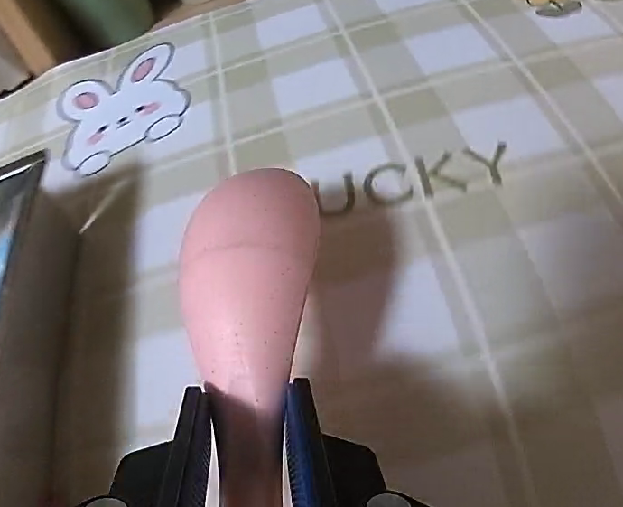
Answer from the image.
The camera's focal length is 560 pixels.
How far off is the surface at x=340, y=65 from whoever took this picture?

9.8 in.

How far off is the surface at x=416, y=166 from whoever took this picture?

7.9 in.

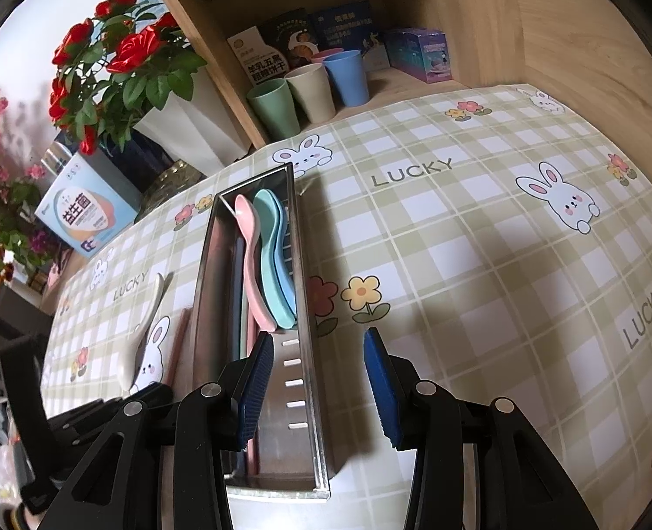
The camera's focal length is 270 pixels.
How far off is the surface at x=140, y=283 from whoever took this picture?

12.5 in.

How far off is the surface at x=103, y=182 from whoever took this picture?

16.8 in.

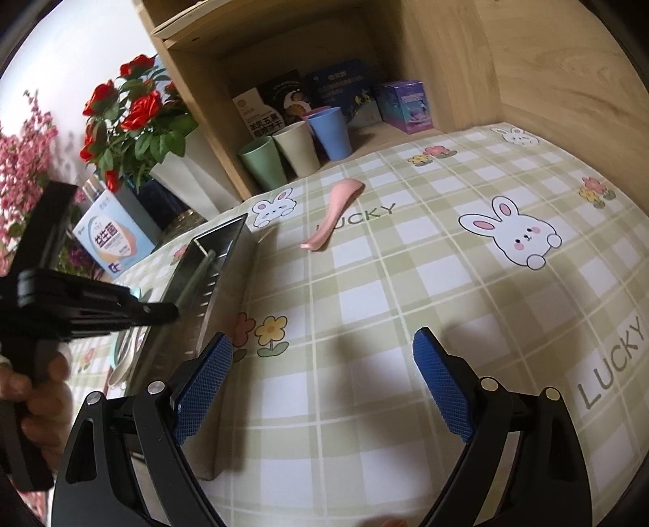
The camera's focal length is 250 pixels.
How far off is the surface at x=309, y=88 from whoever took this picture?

20.6 in.

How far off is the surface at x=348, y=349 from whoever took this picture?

6.5 in.

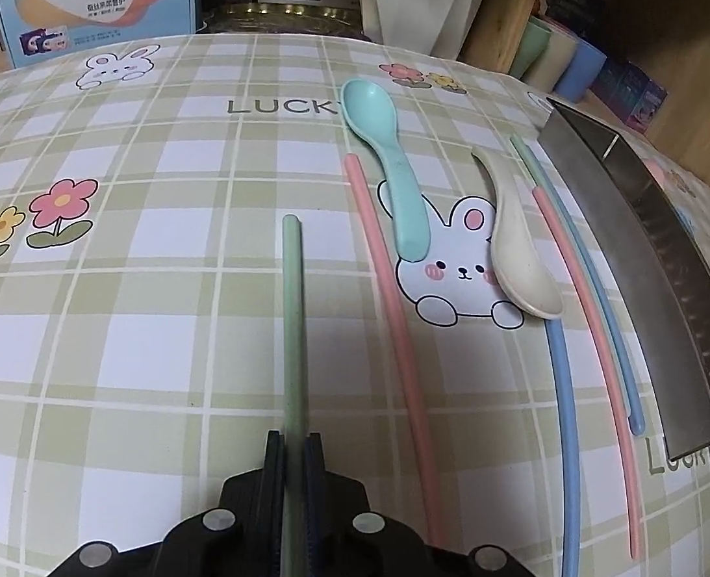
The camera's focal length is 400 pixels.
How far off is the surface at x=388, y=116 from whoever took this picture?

9.6 in.

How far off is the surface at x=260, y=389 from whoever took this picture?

5.3 in.

